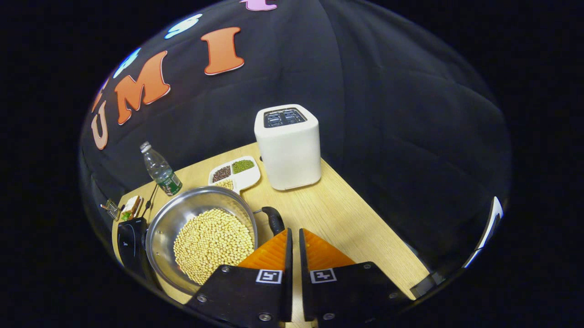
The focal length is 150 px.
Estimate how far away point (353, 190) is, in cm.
28.4
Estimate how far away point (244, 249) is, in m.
0.193
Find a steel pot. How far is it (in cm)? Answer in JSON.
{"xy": [200, 237], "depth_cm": 21.9}
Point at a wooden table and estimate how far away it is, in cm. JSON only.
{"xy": [360, 237], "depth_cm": 19.5}
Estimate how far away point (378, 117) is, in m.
0.496
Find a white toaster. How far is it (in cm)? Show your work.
Position in the image: (289, 146)
Opposite edges: (260, 152), (319, 141)
Span in pixels = √((319 - 260)² + (152 - 141)²) = 60 px
Physical span ≈ 10.8 cm
Depth = focal length · physical span / span in pixels = 150 · 10.8 / 60 = 27.0 cm
